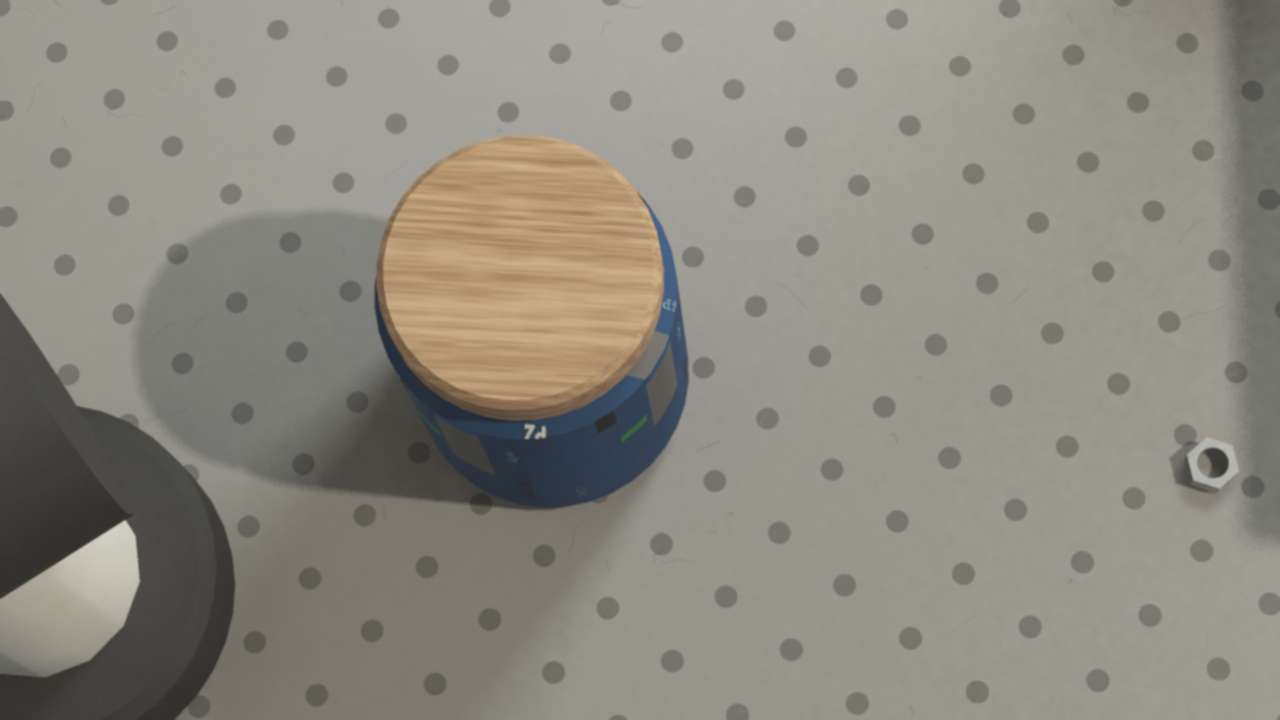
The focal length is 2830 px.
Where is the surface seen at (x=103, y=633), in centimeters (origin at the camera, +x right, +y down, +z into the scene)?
(-14.2, 7.2, 75.1)

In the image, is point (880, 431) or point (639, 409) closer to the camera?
point (639, 409)

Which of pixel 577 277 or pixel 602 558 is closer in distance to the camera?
pixel 577 277

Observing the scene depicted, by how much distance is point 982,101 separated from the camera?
0.82 m

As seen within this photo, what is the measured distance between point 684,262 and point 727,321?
0.071 ft

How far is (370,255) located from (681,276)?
0.296 feet

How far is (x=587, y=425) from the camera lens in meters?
0.71

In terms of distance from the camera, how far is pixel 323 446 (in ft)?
2.64

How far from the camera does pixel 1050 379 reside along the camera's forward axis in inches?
31.49

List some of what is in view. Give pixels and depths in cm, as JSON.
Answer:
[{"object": "nut", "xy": [1220, 451], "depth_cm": 78.7}]

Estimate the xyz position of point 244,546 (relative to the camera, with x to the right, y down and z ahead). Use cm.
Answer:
(-11.2, 5.3, 80.0)

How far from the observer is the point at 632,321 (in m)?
0.70

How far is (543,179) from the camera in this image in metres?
0.71

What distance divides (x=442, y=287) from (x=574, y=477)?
8.2cm

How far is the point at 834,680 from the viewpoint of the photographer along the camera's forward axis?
78.1cm

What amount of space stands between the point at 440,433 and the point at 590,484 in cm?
5.0

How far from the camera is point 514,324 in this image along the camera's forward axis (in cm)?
69.8
